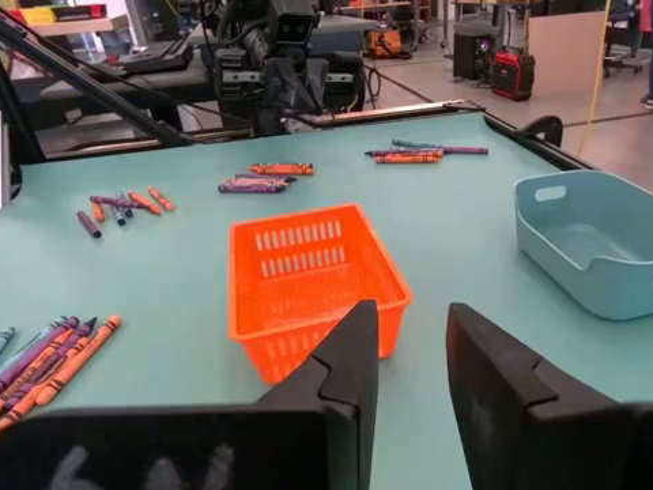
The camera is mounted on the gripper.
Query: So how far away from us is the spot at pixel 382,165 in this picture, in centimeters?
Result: I'd say 61.3 centimeters.
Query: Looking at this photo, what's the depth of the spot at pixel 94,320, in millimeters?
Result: The depth is 375 millimeters.
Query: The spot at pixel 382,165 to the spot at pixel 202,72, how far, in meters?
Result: My estimate is 0.682 meters.
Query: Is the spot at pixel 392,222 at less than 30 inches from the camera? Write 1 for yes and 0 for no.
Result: 1
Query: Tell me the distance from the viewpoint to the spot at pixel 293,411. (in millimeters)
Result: About 37 millimeters from the camera.
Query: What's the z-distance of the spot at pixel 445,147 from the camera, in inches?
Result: About 24.8 inches.
